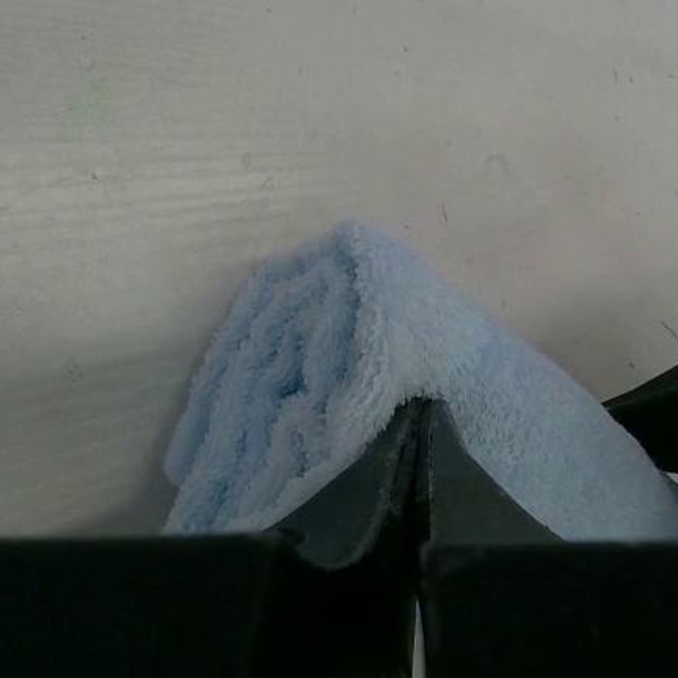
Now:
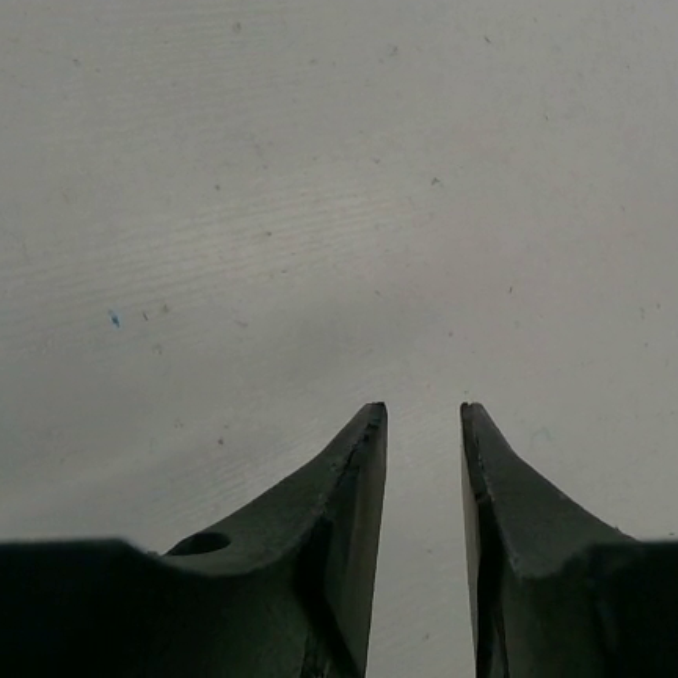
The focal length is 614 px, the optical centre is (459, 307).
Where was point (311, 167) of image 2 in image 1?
out of view
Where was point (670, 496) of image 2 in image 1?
[628, 318]
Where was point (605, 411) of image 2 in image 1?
[566, 172]
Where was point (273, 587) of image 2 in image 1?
on the gripper
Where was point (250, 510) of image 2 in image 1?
on the gripper
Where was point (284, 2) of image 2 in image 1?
out of view
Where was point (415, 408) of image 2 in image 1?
[321, 26]
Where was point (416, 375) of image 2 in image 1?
out of view
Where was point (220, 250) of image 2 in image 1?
out of view
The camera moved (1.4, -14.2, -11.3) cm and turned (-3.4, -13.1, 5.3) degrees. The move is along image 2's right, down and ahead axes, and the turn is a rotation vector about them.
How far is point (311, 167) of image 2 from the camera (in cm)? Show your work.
In image 1: out of view, so can't triangulate
Estimated depth ~ 27.7 cm
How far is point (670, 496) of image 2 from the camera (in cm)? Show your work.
In image 1: (628, 318)
Lens distortion: small
Corrected for the turn = (628, 318) rotated by (3.4, 13.1, -5.3) degrees = (791, 257)
Parallax in y = 257 - 496 = -239 px
Pixels from centre = 257 - 307 = -50 px
Depth = (focal length * move down - pixels from centre * move ahead) / parallax = (614 * (-14.2) - (-50) * (-11.3)) / (-239) = (-8718.8 - 565) / (-239) = -9283.8 / (-239) = 38.8 cm
